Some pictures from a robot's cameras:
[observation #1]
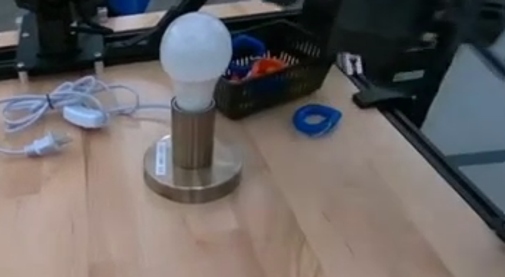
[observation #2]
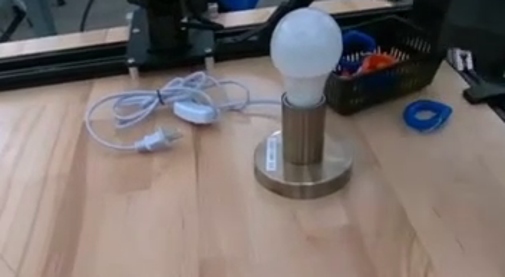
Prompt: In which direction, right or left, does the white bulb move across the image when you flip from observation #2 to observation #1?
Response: left

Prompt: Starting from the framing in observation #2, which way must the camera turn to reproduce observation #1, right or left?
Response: right

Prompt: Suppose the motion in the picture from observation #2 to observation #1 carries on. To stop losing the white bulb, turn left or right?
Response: left

